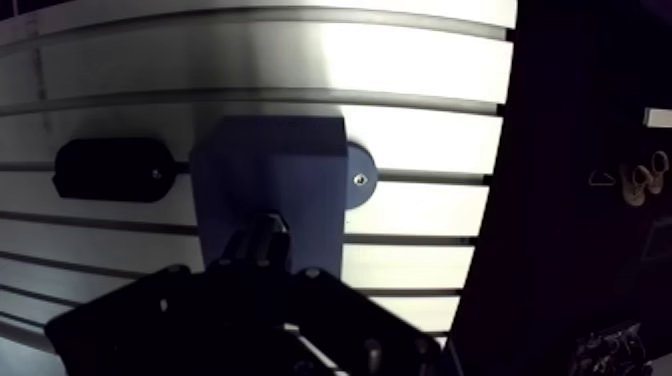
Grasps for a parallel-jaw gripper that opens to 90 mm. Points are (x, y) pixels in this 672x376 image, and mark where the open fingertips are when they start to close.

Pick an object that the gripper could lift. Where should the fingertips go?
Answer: [[97, 110], [120, 220]]

